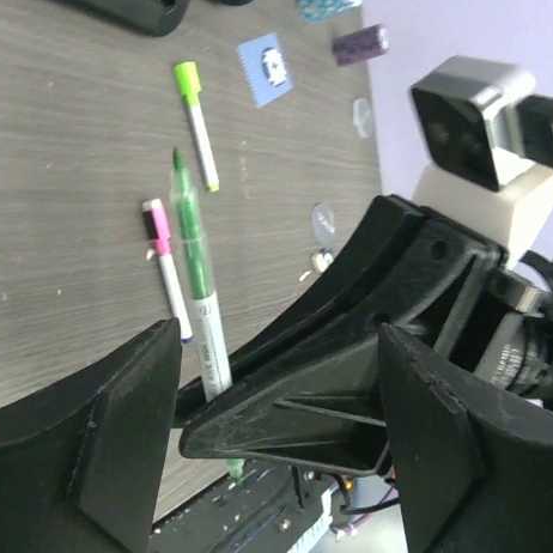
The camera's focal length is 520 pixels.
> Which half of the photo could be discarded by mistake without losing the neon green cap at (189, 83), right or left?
right
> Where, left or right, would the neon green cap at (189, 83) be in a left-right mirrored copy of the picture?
right
